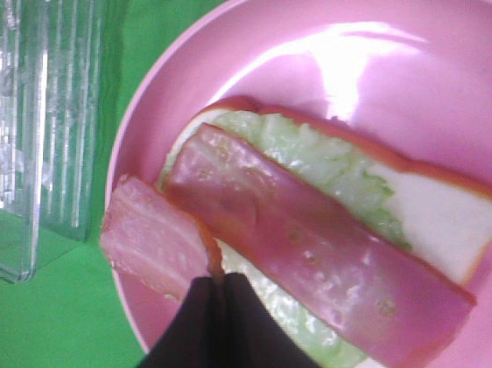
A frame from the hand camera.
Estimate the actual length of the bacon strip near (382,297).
12.1 cm.
